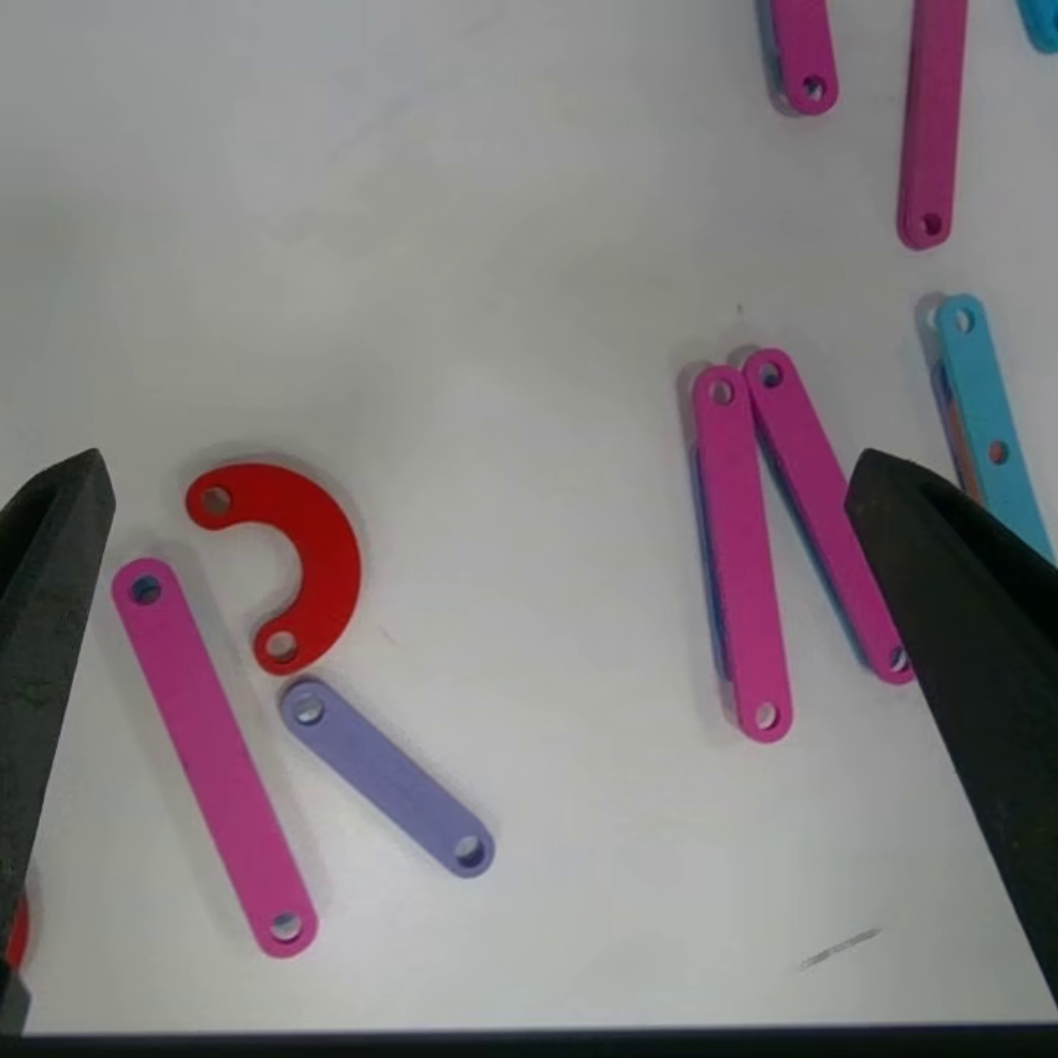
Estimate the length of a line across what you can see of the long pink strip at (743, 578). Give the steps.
Physical span ~ 13.0 cm
Endpoints: (714, 366), (766, 742)
Apparent span = sqrt((766 - 714)**2 + (742 - 366)**2) = 380 px
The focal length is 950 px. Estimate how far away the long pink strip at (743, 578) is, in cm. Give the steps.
Depth = focal length * physical span / apparent span = 950 * 13.0 / 380 = 32.5 cm
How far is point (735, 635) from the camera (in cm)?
32.3
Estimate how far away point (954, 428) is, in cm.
34.9
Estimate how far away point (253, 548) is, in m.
0.304
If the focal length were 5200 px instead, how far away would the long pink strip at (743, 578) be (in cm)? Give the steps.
Depth = focal length * physical span / apparent span = 5200 * 13.0 / 380 = 177.9 cm
